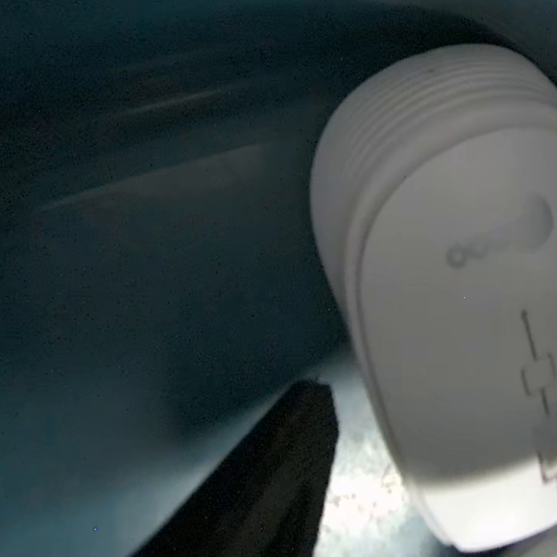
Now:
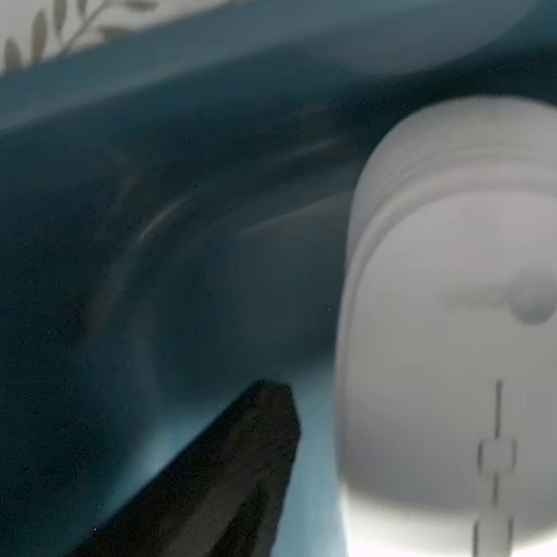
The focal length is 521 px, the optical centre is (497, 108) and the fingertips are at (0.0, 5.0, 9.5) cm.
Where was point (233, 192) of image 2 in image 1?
[31, 152]
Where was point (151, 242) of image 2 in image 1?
out of view
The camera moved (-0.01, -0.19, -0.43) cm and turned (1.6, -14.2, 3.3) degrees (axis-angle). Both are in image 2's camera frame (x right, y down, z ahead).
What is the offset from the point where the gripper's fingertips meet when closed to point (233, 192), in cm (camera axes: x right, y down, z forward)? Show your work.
Match in image 1: (31, 152)
Lens distortion: small, but non-square pixels can throw off triangulation
Depth ~ 11.0 cm
Right of the camera = (x - centre x) * depth / focal length = (233 - 497) * 11.0 / 521 = -5.6 cm
Down from the camera = (y - centre y) * depth / focal length = (192 - 108) * 11.0 / 521 = 1.8 cm
Offset = (right, down, depth) - fingertips = (-5.6, 1.8, 11.0) - (0.0, 5.0, 9.5) = (-5.6, -3.2, 1.5) cm
Between the fingers? no
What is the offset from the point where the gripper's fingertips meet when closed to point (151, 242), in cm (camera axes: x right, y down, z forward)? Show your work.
Match in image 1: out of view, so can't triangulate
Depth ~ 10.8 cm
Right of the camera ~ -7.2 cm
Down from the camera ~ 2.6 cm
Offset = (right, down, depth) - fingertips = (-7.2, 2.6, 10.8) - (0.0, 5.0, 9.5) = (-7.2, -2.4, 1.3) cm
Between the fingers? no
